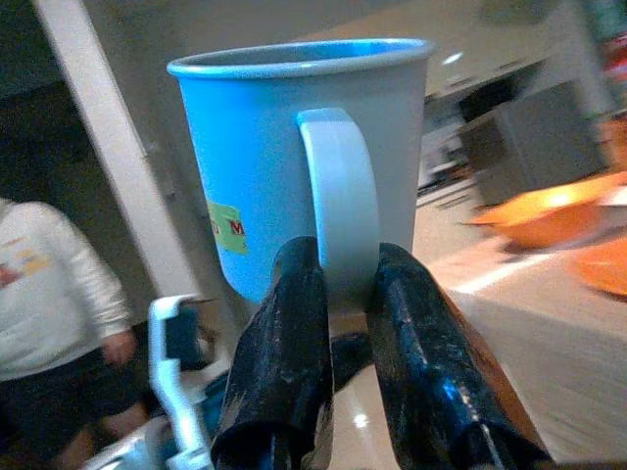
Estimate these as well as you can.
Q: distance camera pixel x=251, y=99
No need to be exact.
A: 0.10 metres or so.
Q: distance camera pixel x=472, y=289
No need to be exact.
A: 0.56 metres or so.
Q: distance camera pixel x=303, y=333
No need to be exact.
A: 0.06 metres or so.
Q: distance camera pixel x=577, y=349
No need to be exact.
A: 0.32 metres or so.
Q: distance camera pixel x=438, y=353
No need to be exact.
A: 0.06 metres or so.
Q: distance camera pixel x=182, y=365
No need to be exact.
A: 0.22 metres or so.
